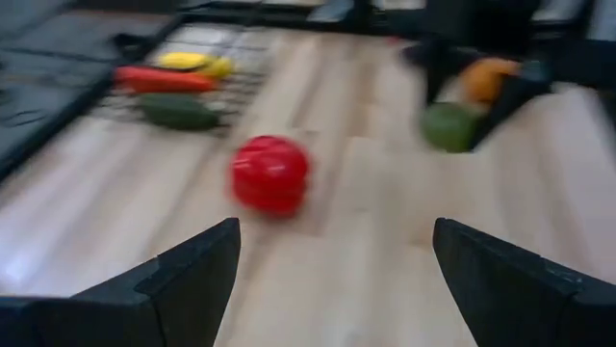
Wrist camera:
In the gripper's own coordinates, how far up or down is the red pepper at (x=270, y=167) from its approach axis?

3.8 cm down

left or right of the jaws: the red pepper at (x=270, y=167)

left

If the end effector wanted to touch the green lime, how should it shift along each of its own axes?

10.9 cm to the right, 1.1 cm up and 17.1 cm forward

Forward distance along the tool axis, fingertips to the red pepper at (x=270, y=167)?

approximately 18.6 cm

